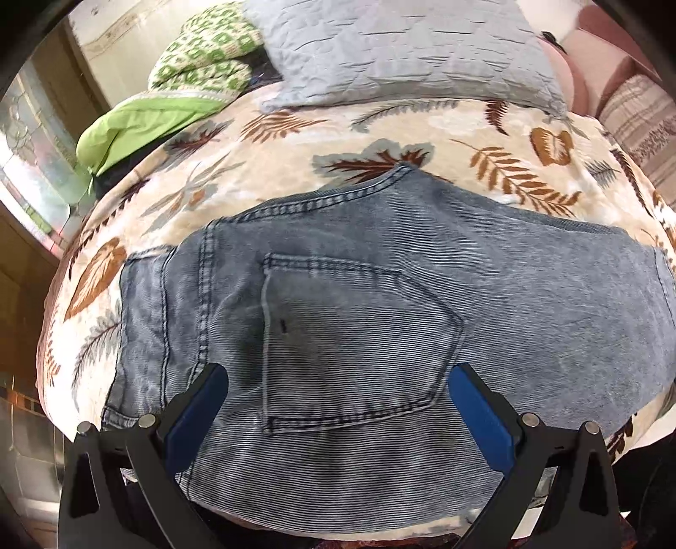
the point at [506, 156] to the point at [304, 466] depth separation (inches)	5.8
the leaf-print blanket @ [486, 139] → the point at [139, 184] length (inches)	23.1
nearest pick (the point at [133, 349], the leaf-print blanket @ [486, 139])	point at [133, 349]
